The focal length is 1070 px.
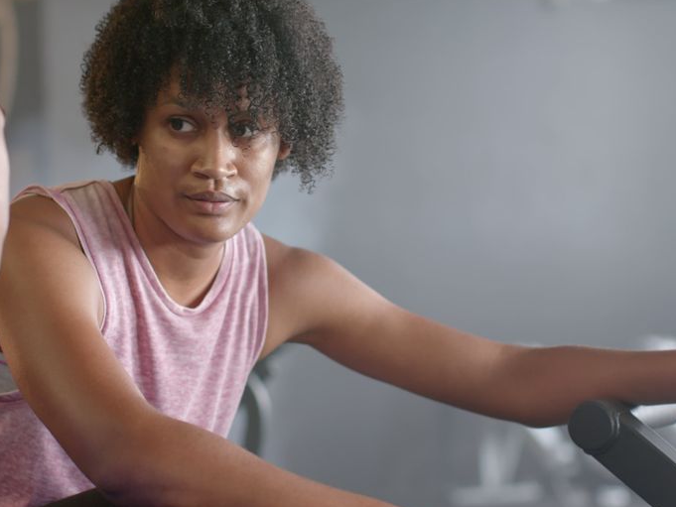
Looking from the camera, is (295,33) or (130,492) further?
(295,33)

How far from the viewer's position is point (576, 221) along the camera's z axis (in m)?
3.85

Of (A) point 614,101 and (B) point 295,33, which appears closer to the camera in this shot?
(B) point 295,33

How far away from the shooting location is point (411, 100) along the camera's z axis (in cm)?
364

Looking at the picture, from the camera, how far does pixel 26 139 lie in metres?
3.33

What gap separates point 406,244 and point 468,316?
338mm

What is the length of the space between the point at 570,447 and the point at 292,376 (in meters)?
1.00

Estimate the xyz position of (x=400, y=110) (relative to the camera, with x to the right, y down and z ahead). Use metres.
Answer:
(0.21, -0.48, 3.63)

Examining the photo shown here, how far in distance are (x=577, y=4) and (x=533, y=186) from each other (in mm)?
646

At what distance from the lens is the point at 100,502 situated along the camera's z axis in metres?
1.12

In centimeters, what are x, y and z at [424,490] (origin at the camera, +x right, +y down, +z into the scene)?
(30, 83, 378)

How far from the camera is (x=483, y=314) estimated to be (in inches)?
149

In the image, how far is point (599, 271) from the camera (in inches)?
153

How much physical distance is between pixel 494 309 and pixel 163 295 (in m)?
2.47

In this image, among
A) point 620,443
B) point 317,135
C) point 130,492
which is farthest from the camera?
point 317,135

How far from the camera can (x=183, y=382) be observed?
1.48 meters

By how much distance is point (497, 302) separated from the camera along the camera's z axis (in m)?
3.79

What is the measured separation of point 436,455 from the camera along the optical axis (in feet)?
12.5

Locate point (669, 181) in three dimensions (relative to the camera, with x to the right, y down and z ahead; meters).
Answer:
(1.17, -0.26, 3.87)

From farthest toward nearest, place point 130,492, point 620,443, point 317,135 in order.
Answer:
point 317,135 > point 620,443 > point 130,492

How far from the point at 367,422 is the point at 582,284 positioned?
91 centimetres

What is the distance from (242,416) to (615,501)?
1302 millimetres

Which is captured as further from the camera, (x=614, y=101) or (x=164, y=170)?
(x=614, y=101)
